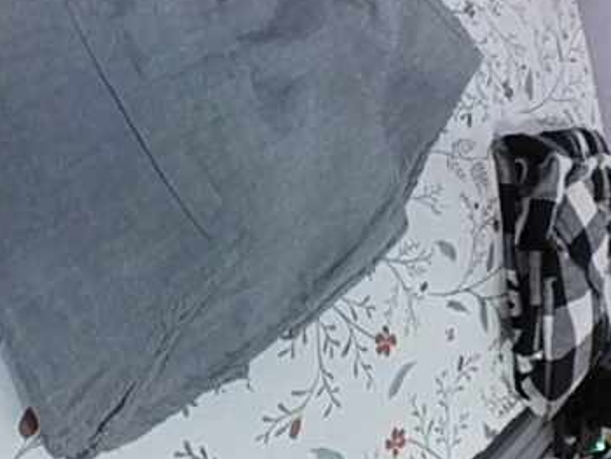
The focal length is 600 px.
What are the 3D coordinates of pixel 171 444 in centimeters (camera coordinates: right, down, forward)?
(-5.3, 8.9, 23.0)

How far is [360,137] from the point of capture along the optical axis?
314mm

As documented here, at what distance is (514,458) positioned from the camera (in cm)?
44.6

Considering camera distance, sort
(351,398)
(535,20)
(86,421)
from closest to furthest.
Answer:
1. (86,421)
2. (351,398)
3. (535,20)

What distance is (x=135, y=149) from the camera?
0.224 m

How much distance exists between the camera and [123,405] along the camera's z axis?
0.672ft

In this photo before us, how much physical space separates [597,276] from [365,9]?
1.000 ft

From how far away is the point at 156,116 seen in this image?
232 millimetres

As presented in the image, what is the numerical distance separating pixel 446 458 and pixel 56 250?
0.294 m

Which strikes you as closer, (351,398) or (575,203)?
(351,398)

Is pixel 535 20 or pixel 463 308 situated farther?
pixel 535 20

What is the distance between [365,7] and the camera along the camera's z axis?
331mm

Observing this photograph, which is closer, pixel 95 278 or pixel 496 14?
pixel 95 278

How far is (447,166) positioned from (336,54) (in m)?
0.122

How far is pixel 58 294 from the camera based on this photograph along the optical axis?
19.5 cm

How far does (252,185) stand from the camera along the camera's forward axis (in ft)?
0.856

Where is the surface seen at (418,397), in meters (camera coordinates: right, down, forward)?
(0.070, 0.102, 0.352)

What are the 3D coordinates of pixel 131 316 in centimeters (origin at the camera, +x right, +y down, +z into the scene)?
(-6.5, 3.3, 21.5)

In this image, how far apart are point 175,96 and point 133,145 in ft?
0.098

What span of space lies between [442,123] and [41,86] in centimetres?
24.4

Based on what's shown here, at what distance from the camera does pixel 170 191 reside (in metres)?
0.234

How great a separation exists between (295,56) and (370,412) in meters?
0.194

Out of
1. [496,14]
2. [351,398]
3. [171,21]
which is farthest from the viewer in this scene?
[496,14]
